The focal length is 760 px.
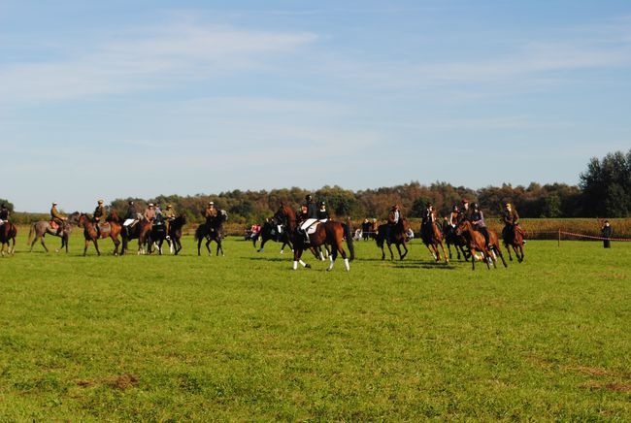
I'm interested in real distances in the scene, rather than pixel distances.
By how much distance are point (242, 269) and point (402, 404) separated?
18355 mm

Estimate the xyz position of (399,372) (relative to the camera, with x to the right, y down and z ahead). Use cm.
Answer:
(109, 209, 991)

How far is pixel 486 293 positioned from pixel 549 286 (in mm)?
2629

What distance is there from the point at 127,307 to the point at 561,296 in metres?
10.00

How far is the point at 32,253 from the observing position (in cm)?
3769

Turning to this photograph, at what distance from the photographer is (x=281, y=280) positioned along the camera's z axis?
865 inches

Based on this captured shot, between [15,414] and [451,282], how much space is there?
14.8m

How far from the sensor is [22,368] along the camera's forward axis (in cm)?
1046

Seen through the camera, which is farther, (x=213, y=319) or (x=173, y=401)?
(x=213, y=319)

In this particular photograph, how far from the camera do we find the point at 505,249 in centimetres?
4253

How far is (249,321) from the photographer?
14.0 m

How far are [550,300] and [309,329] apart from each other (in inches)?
265

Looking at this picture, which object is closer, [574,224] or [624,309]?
[624,309]

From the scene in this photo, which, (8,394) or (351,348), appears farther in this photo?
(351,348)

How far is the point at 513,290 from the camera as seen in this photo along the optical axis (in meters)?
19.3

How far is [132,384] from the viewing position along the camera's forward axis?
952 cm

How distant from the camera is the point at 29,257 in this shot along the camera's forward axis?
111 feet

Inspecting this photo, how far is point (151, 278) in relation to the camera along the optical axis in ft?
75.2

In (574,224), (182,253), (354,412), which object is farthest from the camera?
(574,224)

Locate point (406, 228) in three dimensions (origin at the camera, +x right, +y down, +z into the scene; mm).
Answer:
(3892, 729, 32594)

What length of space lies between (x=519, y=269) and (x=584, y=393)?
18.1 meters

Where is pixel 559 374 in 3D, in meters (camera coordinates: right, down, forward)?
(3.13, 2.09, 9.73)

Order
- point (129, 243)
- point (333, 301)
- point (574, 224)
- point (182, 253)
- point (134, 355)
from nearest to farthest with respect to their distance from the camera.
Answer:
point (134, 355)
point (333, 301)
point (182, 253)
point (129, 243)
point (574, 224)
